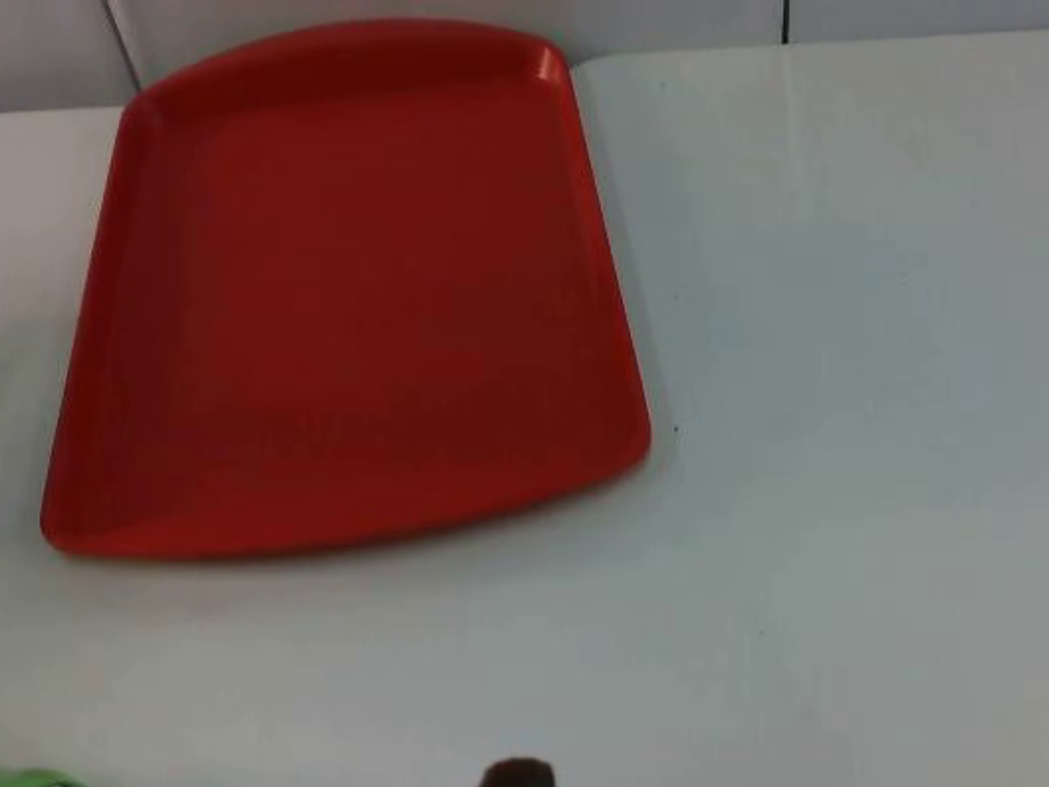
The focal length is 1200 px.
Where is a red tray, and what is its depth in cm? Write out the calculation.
Position in the image: (353, 332)
Endpoints: (78, 326), (605, 241)
Span in the image = √((605 − 78)² + (326 − 241)²) = 534 px
Real span ≈ 25.5 cm
Depth = focal length × real span ÷ span in the image = 1200 × 25.5 ÷ 534 = 57.3 cm
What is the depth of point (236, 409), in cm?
55.1
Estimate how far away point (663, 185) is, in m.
0.641
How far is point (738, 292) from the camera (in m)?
0.583
